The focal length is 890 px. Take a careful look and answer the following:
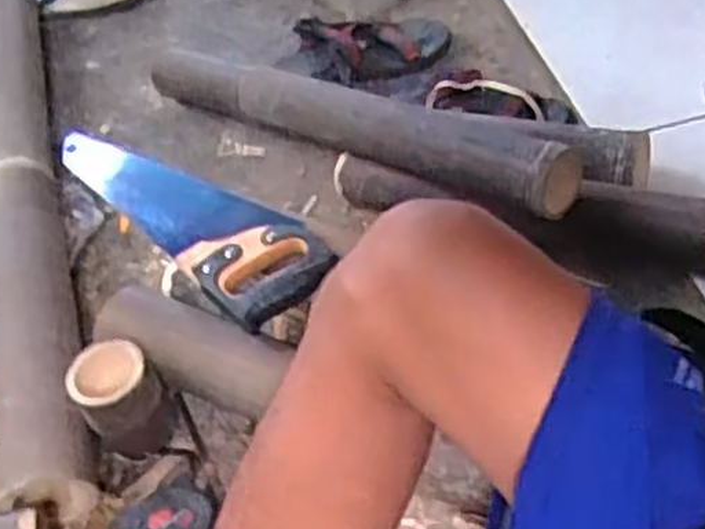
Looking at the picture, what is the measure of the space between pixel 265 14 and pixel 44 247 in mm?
534

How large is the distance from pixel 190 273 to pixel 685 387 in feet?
1.744

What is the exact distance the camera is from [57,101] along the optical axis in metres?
1.214

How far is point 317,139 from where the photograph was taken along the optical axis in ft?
3.381

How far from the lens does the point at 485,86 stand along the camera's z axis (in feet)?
3.275

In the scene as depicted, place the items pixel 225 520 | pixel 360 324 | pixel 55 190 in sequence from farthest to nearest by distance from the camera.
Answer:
pixel 55 190, pixel 225 520, pixel 360 324

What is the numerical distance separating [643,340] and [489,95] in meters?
0.547

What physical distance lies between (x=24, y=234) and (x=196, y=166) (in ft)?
0.815

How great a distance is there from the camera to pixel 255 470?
1.889ft

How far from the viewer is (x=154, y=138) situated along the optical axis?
117.5 centimetres

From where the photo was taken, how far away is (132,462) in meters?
0.827

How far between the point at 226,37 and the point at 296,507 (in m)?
0.912

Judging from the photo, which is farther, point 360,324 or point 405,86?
point 405,86

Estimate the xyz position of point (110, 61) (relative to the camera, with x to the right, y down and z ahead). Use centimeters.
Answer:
(-34.6, -29.2, 131.0)

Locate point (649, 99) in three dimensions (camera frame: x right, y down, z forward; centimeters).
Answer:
(37.1, -20.6, 108.8)

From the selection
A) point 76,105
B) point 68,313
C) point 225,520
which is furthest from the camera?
point 76,105

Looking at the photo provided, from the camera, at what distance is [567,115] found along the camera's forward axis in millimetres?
1019

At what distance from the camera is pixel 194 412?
2.835ft

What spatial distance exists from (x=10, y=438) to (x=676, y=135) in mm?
734

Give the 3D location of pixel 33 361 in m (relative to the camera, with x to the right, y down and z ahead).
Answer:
(-0.290, 0.089, 0.836)

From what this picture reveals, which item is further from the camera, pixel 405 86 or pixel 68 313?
pixel 405 86

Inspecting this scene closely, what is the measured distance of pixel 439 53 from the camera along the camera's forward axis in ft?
3.816

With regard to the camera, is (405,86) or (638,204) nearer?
(638,204)
